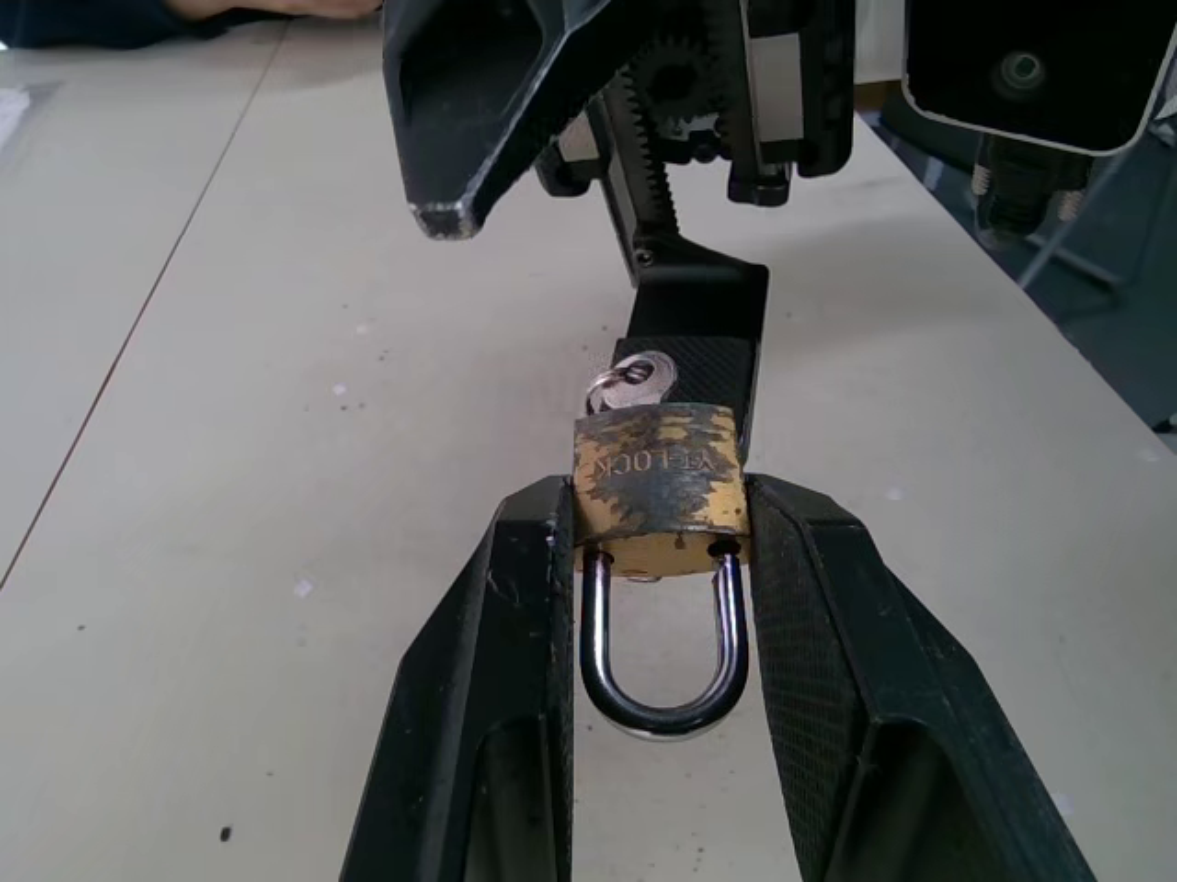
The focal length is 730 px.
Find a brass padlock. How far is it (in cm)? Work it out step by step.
Location: (655, 473)
Endpoints: (651, 405), (666, 576)
Apparent size = √((666 - 651)² + (576 - 405)²) = 172 px
Actual size ≈ 2.3 cm
Distance from the camera = focal length · actual size / apparent size = 730 · 2.3 / 172 = 9.8 cm
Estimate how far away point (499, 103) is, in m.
0.065
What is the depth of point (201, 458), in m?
0.252
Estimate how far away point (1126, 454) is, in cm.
23.2
